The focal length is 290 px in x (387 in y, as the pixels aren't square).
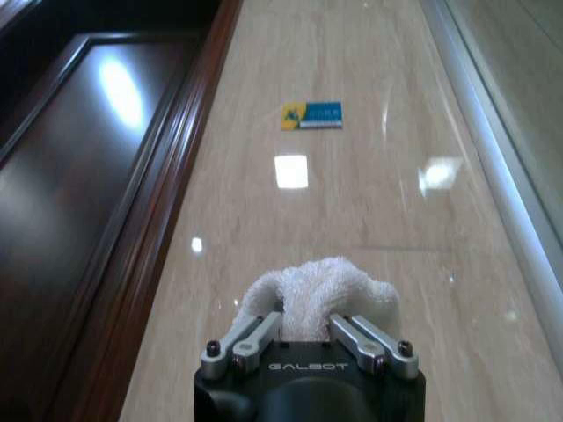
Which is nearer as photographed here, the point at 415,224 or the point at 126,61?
the point at 415,224

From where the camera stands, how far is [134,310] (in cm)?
35.3

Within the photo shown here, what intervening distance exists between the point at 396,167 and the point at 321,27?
0.412 m

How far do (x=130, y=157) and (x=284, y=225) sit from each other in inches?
18.83

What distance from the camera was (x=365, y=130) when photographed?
50.9 cm

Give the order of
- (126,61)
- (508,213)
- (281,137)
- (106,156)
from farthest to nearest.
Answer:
(126,61), (106,156), (281,137), (508,213)

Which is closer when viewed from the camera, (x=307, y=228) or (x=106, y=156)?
(x=307, y=228)

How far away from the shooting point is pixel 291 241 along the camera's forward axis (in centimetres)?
40.1

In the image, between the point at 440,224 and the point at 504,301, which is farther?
the point at 440,224

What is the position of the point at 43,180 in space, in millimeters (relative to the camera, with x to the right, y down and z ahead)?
(-571, -55, 671)

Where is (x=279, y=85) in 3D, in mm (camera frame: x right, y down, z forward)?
(-11, -201, 606)

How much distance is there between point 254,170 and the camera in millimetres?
484

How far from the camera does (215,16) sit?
811mm

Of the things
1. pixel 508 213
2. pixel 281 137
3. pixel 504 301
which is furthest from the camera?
pixel 281 137

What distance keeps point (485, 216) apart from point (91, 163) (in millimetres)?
815

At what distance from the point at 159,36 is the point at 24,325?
83.9cm

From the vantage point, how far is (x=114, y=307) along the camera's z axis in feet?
1.187

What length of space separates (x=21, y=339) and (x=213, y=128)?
1.375ft

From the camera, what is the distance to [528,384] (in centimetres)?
28.4

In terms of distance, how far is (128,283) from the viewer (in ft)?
1.237

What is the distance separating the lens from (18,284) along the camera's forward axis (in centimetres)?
52.5

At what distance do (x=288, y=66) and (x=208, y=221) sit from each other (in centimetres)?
35.3

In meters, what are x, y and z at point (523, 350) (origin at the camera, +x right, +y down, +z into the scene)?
(0.255, 0.111, 0.300)
